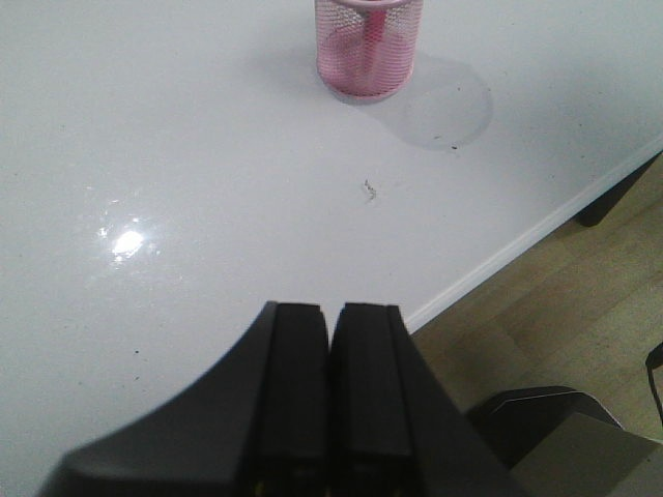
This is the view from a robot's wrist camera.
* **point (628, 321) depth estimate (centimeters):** 106.3
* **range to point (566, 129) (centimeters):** 39.6
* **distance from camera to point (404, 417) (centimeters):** 7.7
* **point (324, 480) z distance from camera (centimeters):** 7.1
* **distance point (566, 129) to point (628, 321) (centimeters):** 84.0
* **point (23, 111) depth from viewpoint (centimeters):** 41.9
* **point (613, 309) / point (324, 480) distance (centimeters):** 117.3
